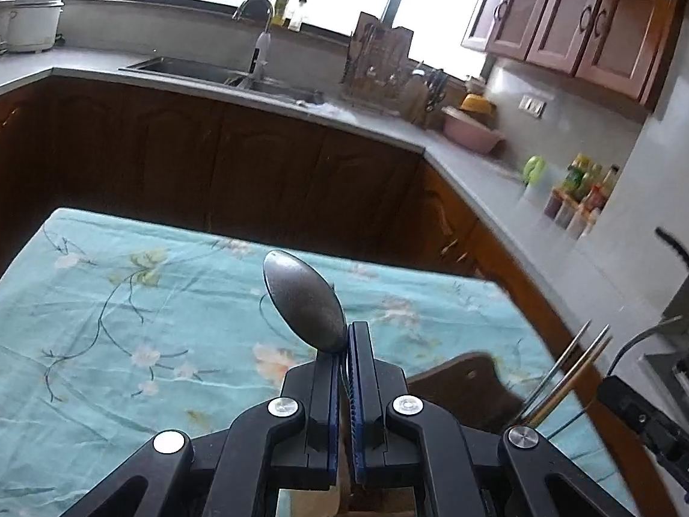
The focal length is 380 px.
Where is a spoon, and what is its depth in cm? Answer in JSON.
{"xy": [305, 303], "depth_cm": 11.4}
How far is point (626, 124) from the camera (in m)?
1.052
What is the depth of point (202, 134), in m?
1.242
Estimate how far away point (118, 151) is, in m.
1.220
